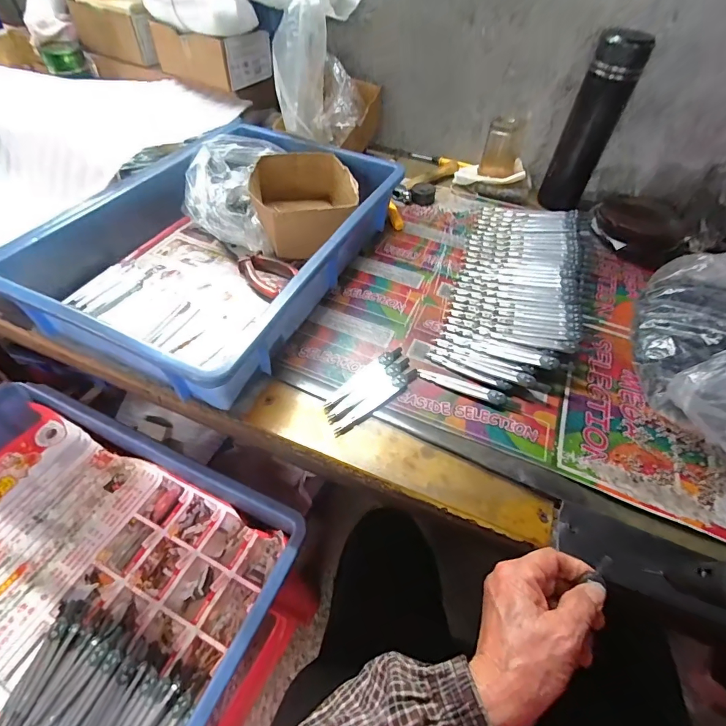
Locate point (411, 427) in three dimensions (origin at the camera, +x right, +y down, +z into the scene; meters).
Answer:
(0.047, 0.063, 0.393)

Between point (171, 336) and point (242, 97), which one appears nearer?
point (171, 336)

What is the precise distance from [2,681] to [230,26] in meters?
0.837

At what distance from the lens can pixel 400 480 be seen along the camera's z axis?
14.02 inches

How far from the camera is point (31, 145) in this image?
1.984ft

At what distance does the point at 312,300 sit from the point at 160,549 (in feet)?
1.099

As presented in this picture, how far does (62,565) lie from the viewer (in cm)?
44.4

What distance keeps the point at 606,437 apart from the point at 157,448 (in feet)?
1.592

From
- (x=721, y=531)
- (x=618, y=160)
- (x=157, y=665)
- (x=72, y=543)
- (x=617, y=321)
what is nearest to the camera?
(x=721, y=531)

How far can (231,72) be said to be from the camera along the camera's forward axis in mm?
669

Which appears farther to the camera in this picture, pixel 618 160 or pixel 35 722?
pixel 618 160

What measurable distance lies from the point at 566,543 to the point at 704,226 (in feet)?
1.886

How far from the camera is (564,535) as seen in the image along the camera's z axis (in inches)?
12.91

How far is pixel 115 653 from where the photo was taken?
15.30 inches

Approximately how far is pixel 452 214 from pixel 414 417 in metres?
0.401

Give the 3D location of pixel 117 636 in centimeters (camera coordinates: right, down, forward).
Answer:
(-24.6, 27.3, 40.2)

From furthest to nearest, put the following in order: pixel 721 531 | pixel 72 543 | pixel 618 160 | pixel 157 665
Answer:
1. pixel 618 160
2. pixel 72 543
3. pixel 157 665
4. pixel 721 531

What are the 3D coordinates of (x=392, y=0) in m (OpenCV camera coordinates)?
(0.044, -0.550, 0.611)

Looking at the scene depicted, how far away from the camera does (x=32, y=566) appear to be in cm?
44.1

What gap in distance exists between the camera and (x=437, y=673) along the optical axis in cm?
25.5

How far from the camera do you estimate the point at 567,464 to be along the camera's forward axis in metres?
0.375

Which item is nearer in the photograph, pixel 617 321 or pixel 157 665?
pixel 157 665

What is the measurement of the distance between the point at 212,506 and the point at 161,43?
738mm
